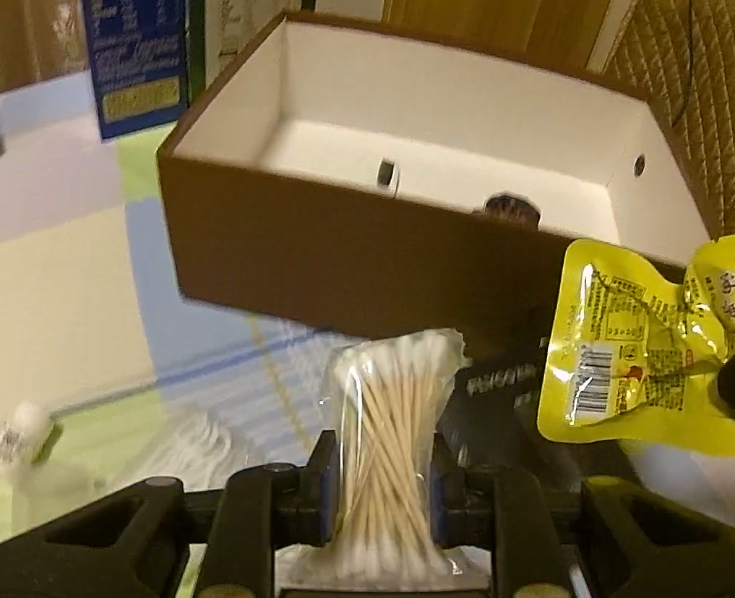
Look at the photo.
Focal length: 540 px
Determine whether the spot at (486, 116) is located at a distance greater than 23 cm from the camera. Yes
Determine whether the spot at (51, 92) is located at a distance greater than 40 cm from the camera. Yes
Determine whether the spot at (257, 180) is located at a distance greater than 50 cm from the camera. No
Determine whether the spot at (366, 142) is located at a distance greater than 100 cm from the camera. No
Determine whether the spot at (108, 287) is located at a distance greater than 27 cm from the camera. Yes
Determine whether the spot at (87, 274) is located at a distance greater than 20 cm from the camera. Yes
